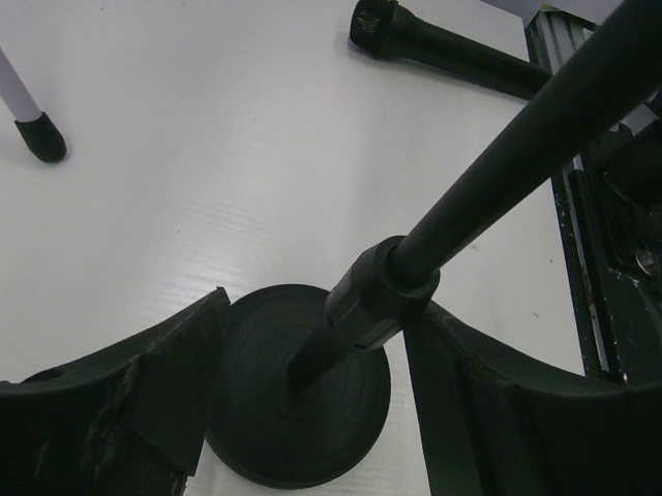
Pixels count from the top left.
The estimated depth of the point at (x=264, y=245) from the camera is 0.265 metres.
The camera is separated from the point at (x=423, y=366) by 0.117 metres.
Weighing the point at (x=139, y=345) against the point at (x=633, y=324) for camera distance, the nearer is the point at (x=139, y=345).
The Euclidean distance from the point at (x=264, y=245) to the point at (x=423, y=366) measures 0.169 metres.
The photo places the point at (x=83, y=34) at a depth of 0.308 metres.
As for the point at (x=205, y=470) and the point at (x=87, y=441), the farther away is the point at (x=205, y=470).
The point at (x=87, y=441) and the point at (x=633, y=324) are 0.382 metres apart.
